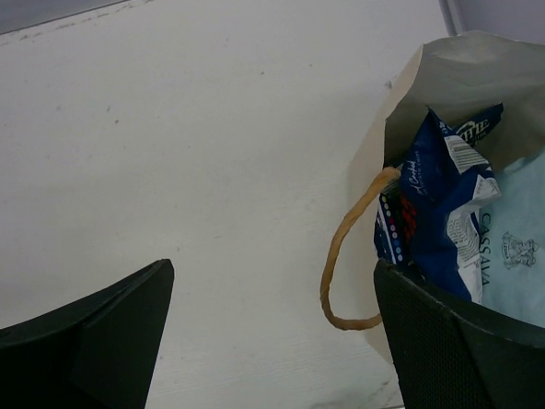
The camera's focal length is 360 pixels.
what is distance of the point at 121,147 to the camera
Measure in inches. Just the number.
22.9
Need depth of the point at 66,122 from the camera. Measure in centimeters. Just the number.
60.2
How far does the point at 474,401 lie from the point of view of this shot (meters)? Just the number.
0.073
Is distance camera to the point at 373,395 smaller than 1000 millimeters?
yes
